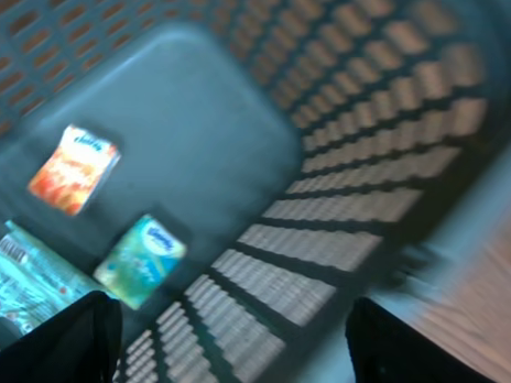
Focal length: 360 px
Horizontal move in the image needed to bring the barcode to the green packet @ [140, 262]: right.
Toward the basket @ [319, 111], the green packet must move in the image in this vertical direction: up.
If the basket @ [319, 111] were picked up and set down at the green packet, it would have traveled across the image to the left.
